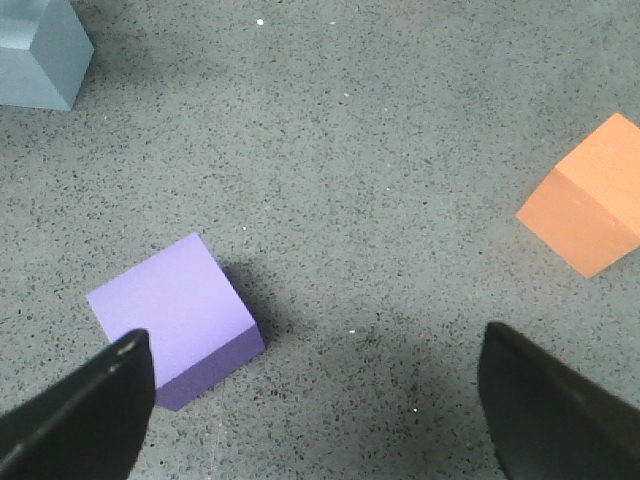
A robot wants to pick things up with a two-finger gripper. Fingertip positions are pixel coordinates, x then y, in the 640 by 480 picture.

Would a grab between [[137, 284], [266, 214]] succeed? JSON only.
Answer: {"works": false, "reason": "finger_hits_object"}

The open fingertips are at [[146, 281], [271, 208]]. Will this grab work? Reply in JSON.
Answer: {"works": false, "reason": "finger_hits_object"}

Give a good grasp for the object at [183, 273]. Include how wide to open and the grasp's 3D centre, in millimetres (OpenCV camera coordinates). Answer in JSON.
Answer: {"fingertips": [[114, 371], [251, 283]], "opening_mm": 83, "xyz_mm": [-71, 52, 266]}

